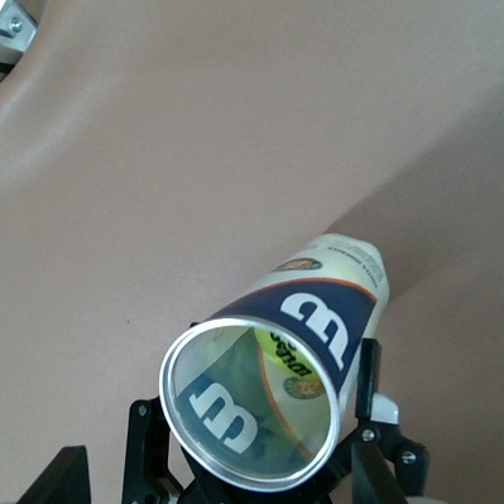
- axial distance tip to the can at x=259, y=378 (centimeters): 7.5
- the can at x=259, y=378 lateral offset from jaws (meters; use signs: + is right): +0.015
